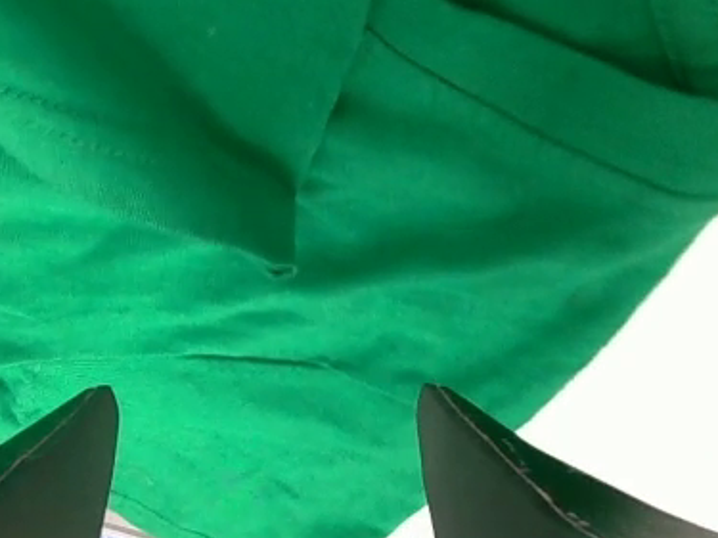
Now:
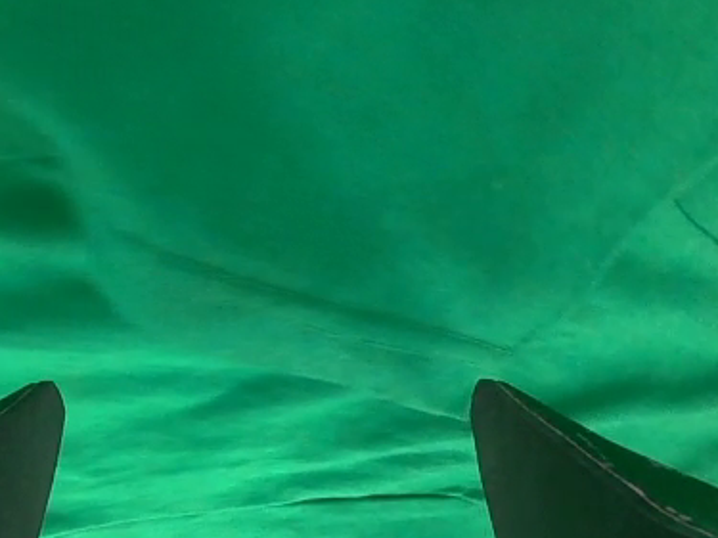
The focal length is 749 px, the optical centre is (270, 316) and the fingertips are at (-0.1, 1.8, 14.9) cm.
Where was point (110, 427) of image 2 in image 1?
[33, 271]
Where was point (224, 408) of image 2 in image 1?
[101, 255]
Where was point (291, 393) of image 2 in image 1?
[141, 242]
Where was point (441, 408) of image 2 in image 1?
[258, 263]
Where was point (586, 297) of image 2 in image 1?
[322, 141]
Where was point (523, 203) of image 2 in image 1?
[242, 49]
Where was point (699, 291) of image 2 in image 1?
[450, 139]
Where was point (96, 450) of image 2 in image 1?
[30, 291]
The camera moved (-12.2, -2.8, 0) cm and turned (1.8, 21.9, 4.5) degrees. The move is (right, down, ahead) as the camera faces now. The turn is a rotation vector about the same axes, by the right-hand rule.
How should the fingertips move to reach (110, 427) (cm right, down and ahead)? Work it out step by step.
In image 1: (33, 271)
Lens distortion: small
With the camera's turn undone = (33, 271) rotated by (-1.8, -21.9, -4.5) degrees = (-348, 323)
Shift in x = -348 - 110 = -458 px
Pixels from centre = -348 - 270 = -618 px
Depth = (focal length * move right - pixels from centre * move ahead) / shift = (749 * (-12.2) - (-618) * 0) / (-458) = (-9137.8 - 0) / (-458) = -9137.8 / (-458) = 20.0 cm
Right of the camera = (x - centre x) * depth / focal length = (110 - 270) * 20.0 / 749 = -4.3 cm
Down from the camera = (y - centre y) * depth / focal length = (427 - 316) * 20.0 / 749 = 3.0 cm
Offset = (right, down, depth) - fingertips = (-4.3, 3.0, 20.0) - (-0.1, 1.8, 14.9) = (-4.2, 1.2, 5.1) cm
Is that point where the fingertips would close? no
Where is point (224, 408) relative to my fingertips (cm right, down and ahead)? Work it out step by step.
In image 1: (101, 255)
Lens distortion: small
With the camera's turn undone = (101, 255) rotated by (-1.8, -21.9, -4.5) degrees = (-250, 298)
Shift in x = -250 - 224 = -474 px
Pixels from centre = -250 - 270 = -520 px
Depth = (focal length * move right - pixels from centre * move ahead) / shift = (749 * (-12.2) - (-520) * 0) / (-474) = (-9137.8 - 0) / (-474) = -9137.8 / (-474) = 19.3 cm
Right of the camera = (x - centre x) * depth / focal length = (224 - 270) * 19.3 / 749 = -1.2 cm
Down from the camera = (y - centre y) * depth / focal length = (408 - 316) * 19.3 / 749 = 2.4 cm
Offset = (right, down, depth) - fingertips = (-1.2, 2.4, 19.3) - (-0.1, 1.8, 14.9) = (-1.1, 0.6, 4.4) cm
Is that point where the fingertips would close? no
